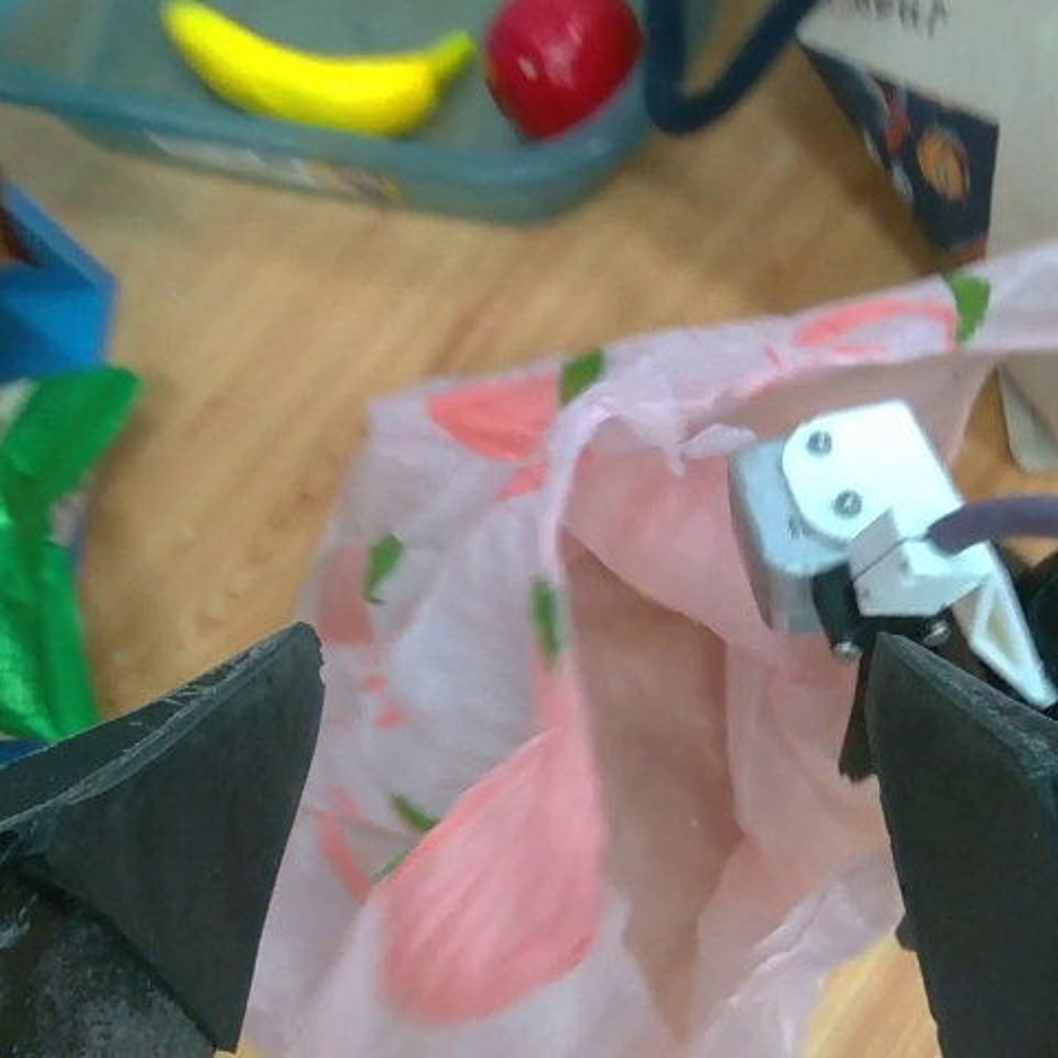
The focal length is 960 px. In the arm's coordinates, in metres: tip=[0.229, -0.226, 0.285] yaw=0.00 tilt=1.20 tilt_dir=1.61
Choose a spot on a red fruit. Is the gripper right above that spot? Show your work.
Red fruit: at (558, 71)
Where the gripper would land: (658, 768)
Offset right in the picture ≈ -0.038 m
Offset up in the picture ≈ 0.292 m
Picture right, in the arm's axes = (cos(yaw), sin(yaw)) = (cos(0.00), sin(0.00)) = (1.000, 0.000)
Picture up, in the arm's axes = (-sin(yaw), cos(yaw)) = (0.000, 1.000)
Move = offset right × picture right + offset up × picture up = -0.038 × (1.000, 0.000) + 0.292 × (0.000, 1.000) = (-0.038, 0.292) m
Goal = tip + move = (0.229, -0.226) + (-0.038, 0.292) = (0.191, 0.066) m
Length of the move = √((-0.038)² + 0.292²) = 0.294 m
Lined up (within 0.02 m)? 0.294 ≥ 0.02, so no
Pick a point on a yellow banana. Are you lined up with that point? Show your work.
Yellow banana: at (358, 93)
Where the gripper would land: (658, 768)
Offset right in the picture ≈ -0.140 m
Offset up in the picture ≈ 0.314 m
Picture right, in the arm's axes = (cos(yaw), sin(yaw)) = (cos(0.00), sin(0.00)) = (1.000, 0.000)
Picture up, in the arm's axes = (-sin(yaw), cos(yaw)) = (0.000, 1.000)
Move = offset right × picture right + offset up × picture up = -0.140 × (1.000, 0.000) + 0.314 × (0.000, 1.000) = (-0.140, 0.314) m
Goal = tip + move = (0.229, -0.226) + (-0.140, 0.314) = (0.089, 0.088) m
Length of the move = √((-0.140)² + 0.314²) = 0.344 m
Lined up (within 0.02 m)? 0.344 ≥ 0.02, so no
